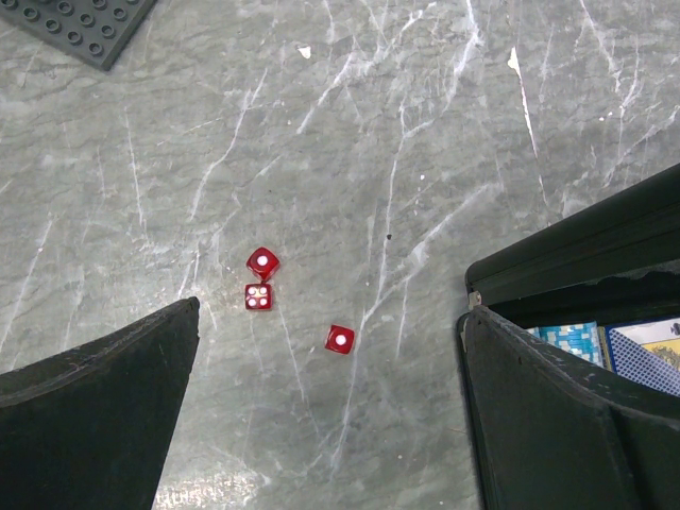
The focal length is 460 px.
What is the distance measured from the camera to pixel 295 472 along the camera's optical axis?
0.31 metres

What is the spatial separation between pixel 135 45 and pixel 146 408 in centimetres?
32.5

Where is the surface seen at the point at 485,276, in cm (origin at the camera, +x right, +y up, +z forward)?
(8.8, -1.3, 27.5)

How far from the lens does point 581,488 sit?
0.239 ft

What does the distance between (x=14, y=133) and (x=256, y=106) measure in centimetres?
17.1

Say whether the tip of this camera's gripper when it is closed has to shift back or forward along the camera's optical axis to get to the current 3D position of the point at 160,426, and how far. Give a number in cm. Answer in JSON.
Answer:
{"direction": "back", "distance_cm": 2.8}

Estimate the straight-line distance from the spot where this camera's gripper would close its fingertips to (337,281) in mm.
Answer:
189

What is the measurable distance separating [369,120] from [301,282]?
138 millimetres

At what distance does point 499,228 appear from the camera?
0.36 meters

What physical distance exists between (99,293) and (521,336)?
294mm

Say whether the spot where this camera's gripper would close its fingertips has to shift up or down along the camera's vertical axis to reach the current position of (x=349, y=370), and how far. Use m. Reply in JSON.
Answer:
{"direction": "down", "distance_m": 0.064}

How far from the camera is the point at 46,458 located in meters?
0.08

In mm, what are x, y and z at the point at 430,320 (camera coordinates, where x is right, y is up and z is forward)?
(68, -49, 342)

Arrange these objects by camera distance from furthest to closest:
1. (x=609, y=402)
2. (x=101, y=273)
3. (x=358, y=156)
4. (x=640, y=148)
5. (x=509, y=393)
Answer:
(x=640, y=148) → (x=358, y=156) → (x=101, y=273) → (x=509, y=393) → (x=609, y=402)

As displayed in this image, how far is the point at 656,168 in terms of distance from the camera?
1.276 feet

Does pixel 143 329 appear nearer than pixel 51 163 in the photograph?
Yes

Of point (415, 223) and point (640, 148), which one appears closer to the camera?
point (415, 223)

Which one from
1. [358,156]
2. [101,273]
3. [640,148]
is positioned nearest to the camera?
[101,273]

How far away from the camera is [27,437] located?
0.233 ft

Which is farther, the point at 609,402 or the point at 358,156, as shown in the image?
the point at 358,156

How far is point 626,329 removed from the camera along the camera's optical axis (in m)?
0.33

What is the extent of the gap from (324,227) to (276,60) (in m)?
0.14

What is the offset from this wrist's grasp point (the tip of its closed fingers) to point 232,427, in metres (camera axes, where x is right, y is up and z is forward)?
(-0.071, -0.100, 0.164)

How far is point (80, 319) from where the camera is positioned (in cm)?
31.3

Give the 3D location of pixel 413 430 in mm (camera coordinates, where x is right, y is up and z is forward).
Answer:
(53, -127, 328)

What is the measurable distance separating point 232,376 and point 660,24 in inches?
19.07

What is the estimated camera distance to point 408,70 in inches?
14.71
